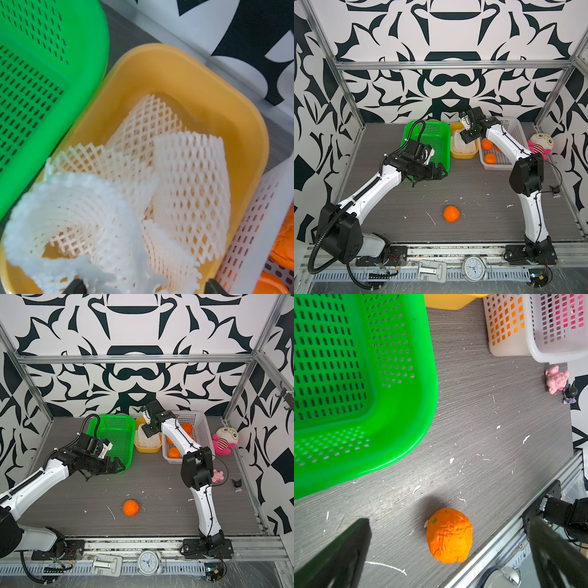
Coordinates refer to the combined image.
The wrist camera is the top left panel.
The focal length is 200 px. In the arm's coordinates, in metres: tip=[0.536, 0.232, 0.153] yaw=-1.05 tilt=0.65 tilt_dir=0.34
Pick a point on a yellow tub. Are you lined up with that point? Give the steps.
Yellow tub: pixel (181, 61)
Where the gripper would land if it went straight down: (133, 246)
Error right in the image ≈ 0.039 m
Error up in the image ≈ 0.169 m
Image right, in the arm's axes = (cos(yaw), sin(yaw)) = (cos(-1.05), sin(-1.05)) = (0.498, -0.867)
Image up, in the arm's axes = (-sin(yaw), cos(yaw)) = (0.867, 0.498)
Move = error right × image right + error up × image up = 0.039 × (0.498, -0.867) + 0.169 × (0.867, 0.498) = (0.166, 0.050) m
Goal = tip + move = (0.536, 0.232) + (0.166, 0.050) = (0.702, 0.282) m
Distance to move = √(0.166² + 0.050²) = 0.173 m
Lined up (within 0.02 m)? 0.173 ≥ 0.02, so no
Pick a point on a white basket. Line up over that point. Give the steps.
White basket: pixel (271, 197)
Where the gripper would land if it went straight down: (133, 246)
Error right in the image ≈ 0.097 m
Error up in the image ≈ 0.046 m
Image right, in the arm's axes = (cos(yaw), sin(yaw)) = (cos(-1.05), sin(-1.05)) = (0.498, -0.867)
Image up, in the arm's axes = (-sin(yaw), cos(yaw)) = (0.867, 0.498)
Move = error right × image right + error up × image up = 0.097 × (0.498, -0.867) + 0.046 × (0.867, 0.498) = (0.088, -0.061) m
Goal = tip + move = (0.536, 0.232) + (0.088, -0.061) = (0.624, 0.171) m
Distance to move = √(0.088² + (-0.061)²) = 0.107 m
Already lined up (within 0.02 m)? 0.107 ≥ 0.02, so no
